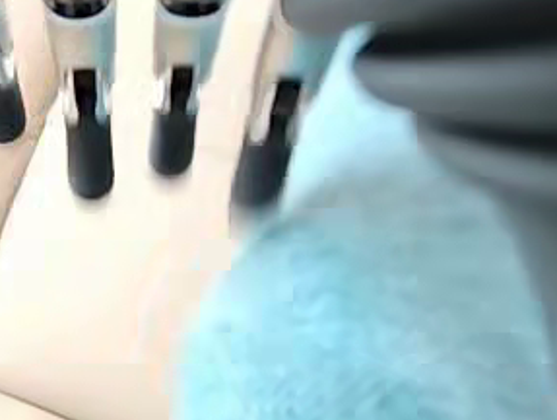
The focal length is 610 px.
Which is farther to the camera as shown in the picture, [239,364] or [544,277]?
[239,364]

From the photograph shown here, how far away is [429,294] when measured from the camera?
0.356 feet

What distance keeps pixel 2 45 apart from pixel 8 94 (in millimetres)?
20

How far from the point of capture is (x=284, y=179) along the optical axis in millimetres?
136

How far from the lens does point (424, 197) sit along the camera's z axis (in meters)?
0.120

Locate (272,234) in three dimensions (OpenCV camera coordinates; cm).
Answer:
(-0.1, 0.5, 12.0)

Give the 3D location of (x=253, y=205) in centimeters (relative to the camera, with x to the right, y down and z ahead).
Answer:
(-0.7, -0.1, 15.5)

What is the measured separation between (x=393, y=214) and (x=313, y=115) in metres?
0.029

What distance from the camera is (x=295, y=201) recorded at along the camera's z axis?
126 millimetres

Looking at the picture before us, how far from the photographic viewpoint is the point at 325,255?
0.115 metres

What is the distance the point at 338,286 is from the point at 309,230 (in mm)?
13

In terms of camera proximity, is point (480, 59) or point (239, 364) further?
point (239, 364)

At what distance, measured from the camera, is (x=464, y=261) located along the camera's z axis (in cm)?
11.1

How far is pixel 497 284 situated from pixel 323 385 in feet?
0.109

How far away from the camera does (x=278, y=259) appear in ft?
0.380

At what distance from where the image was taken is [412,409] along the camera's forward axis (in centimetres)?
9.8

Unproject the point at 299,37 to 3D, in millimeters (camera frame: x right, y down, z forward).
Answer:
(4, -33, 121)

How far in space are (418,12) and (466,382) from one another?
2.35 inches

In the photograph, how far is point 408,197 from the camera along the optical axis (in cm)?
12.0
